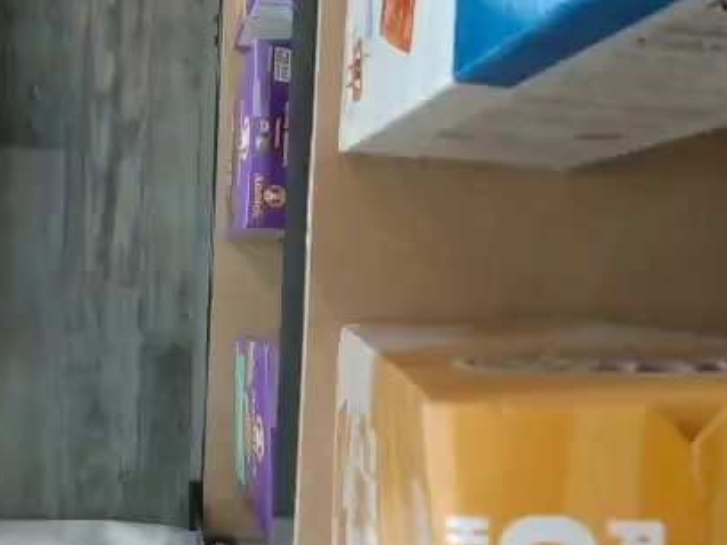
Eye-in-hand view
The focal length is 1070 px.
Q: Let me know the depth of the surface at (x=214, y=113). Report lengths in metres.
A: 1.070 metres
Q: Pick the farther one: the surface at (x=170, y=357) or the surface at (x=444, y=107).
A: the surface at (x=170, y=357)
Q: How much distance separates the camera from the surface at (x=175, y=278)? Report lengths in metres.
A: 1.059 metres
